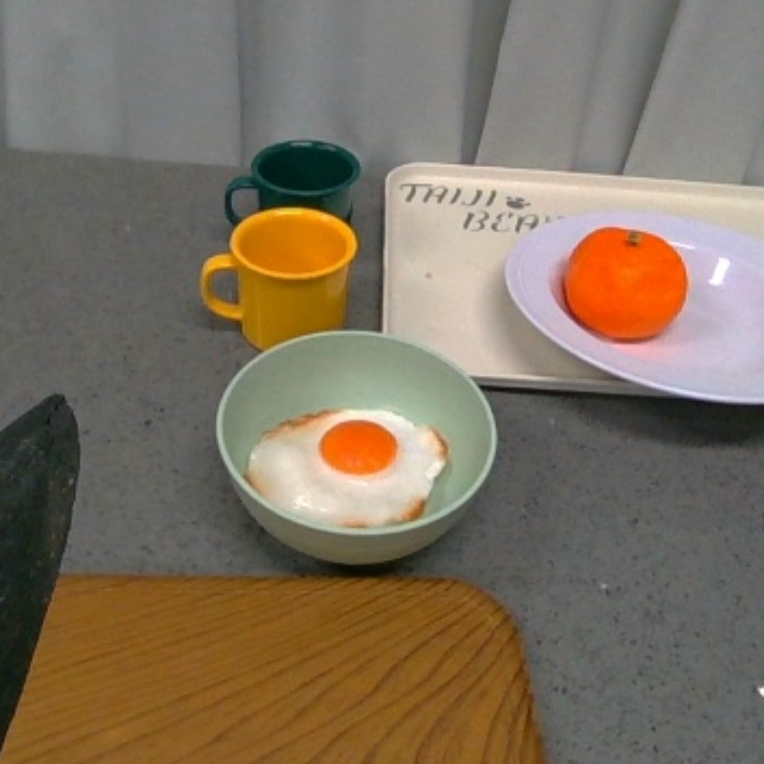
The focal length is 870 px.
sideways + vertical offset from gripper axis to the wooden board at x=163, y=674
8.6cm left, then 24.6cm down
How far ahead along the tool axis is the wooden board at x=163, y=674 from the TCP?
about 13.9cm
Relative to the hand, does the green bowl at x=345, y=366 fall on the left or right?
left
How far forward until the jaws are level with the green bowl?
about 30.1cm
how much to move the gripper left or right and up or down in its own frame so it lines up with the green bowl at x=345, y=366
1.3cm left, then 21.3cm down
